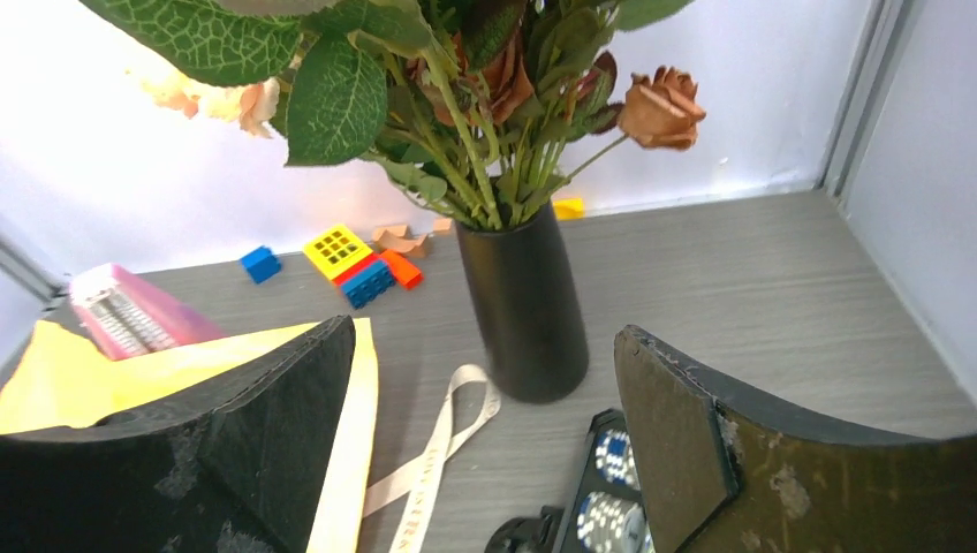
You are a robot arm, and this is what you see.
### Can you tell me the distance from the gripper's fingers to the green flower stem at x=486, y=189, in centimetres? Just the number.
14

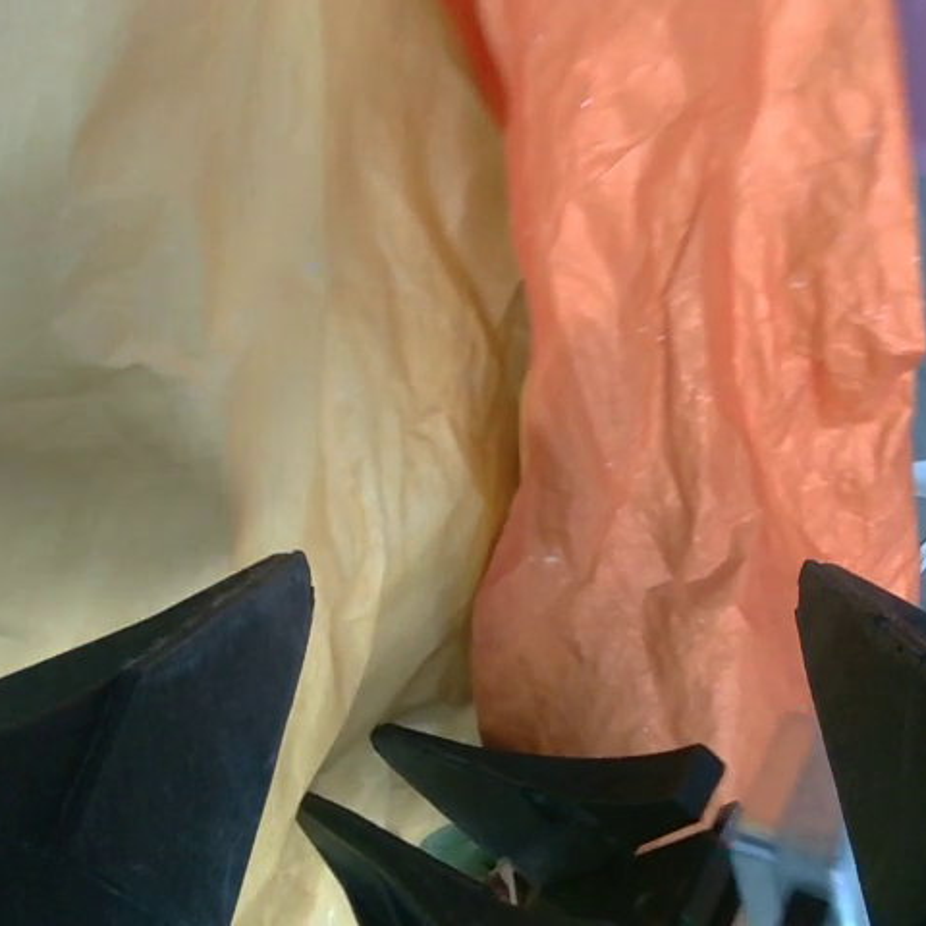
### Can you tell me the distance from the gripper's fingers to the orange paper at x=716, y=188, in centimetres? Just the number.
14

